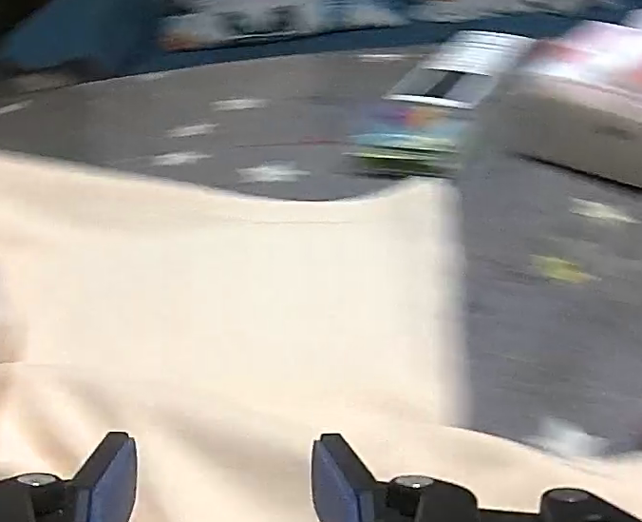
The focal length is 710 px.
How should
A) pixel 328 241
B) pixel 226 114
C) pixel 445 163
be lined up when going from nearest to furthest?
pixel 328 241
pixel 445 163
pixel 226 114

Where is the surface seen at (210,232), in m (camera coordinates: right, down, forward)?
(-0.060, -0.016, 0.382)

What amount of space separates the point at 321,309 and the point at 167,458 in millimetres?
104

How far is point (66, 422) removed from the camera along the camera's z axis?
27.0 centimetres

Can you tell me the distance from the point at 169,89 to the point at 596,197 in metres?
0.375

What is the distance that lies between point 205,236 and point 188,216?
2.6cm

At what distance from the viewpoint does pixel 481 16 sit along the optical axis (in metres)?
1.772

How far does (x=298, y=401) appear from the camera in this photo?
272mm

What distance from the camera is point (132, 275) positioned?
1.168 ft

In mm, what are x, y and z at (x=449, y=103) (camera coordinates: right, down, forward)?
(90, -107, 473)

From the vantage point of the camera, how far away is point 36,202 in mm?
419

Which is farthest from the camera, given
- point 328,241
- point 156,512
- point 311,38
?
point 311,38

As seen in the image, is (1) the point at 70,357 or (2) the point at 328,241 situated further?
(2) the point at 328,241

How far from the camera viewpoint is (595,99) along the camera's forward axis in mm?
371

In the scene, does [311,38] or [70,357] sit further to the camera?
[311,38]

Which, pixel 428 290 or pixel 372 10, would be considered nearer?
pixel 428 290

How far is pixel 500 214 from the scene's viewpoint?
1.246 ft

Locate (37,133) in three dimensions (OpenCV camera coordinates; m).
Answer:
(-0.235, -0.108, 0.551)

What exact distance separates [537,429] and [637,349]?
0.067 metres

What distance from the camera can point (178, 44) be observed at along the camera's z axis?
67.71 inches

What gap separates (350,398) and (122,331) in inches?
4.54

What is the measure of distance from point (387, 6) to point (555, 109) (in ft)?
4.946

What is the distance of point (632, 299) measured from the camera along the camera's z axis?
311mm
